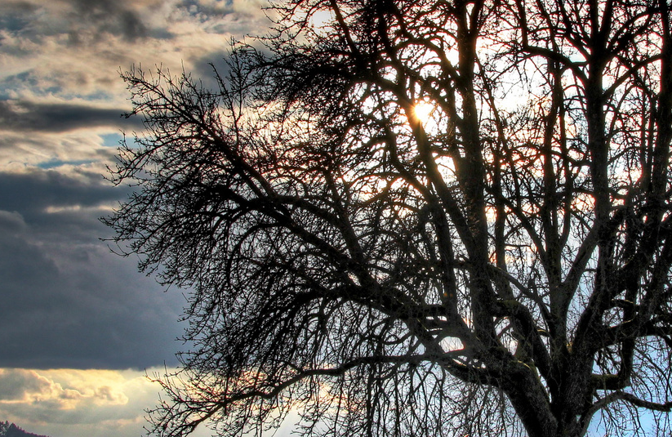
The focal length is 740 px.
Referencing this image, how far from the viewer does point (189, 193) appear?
12.9m

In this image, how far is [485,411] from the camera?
1117cm

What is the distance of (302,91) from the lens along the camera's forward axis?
14.0 m

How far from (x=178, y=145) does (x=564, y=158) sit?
6.66 meters

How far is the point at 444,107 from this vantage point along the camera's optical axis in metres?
14.1

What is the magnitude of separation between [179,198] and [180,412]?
3533 mm

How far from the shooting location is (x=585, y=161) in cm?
1269

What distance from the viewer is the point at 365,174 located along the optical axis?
12320 millimetres

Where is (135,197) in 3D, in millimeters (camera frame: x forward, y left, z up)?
(12891, 3390, 383)

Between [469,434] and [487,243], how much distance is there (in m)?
3.44

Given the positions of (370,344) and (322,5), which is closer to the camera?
(370,344)

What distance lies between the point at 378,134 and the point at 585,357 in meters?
5.33

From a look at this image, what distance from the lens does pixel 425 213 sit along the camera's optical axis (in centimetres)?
1158

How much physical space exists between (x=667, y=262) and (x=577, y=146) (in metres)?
2.64

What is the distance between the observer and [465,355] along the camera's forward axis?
38.6ft

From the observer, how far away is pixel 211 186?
12.8 m

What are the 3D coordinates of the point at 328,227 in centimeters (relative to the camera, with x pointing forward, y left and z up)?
(1309, 11, -14)

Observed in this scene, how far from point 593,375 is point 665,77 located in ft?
18.9

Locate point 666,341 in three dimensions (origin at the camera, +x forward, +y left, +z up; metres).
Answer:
(13.06, -5.97, -2.20)
